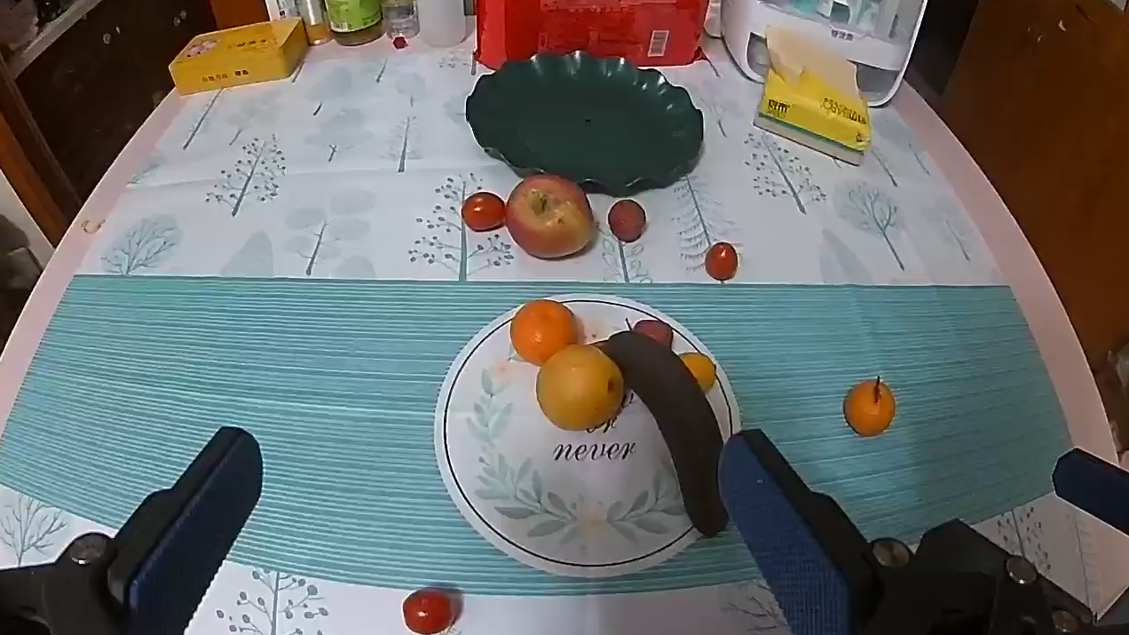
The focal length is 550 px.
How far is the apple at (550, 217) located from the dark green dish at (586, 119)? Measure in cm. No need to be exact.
About 21 cm, straight-line.

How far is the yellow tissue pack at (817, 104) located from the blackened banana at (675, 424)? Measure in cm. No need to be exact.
About 42 cm, straight-line.

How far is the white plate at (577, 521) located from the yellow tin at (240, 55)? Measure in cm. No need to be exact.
About 67 cm, straight-line.

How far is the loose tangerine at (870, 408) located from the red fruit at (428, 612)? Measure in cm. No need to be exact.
About 32 cm, straight-line.

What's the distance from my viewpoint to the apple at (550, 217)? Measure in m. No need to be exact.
0.40 m or so.

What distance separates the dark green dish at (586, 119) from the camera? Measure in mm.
About 555 mm from the camera.

